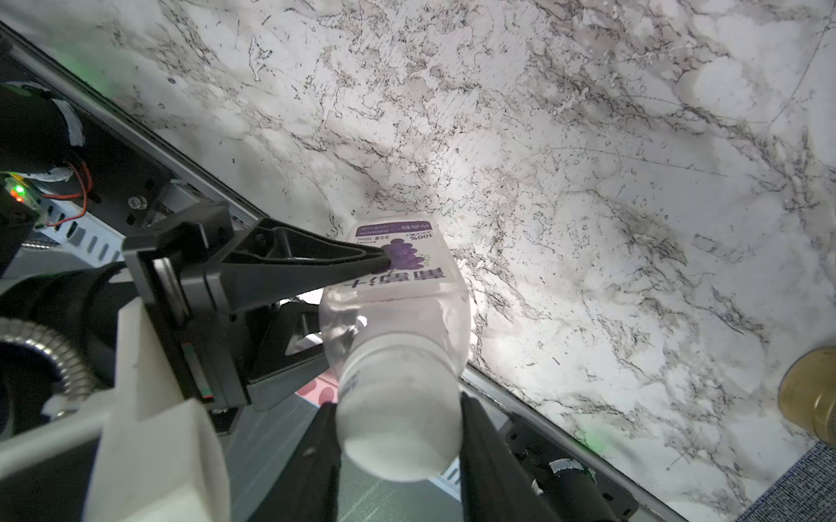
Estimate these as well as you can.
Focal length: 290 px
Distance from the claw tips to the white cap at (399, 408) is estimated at 0.02 metres.
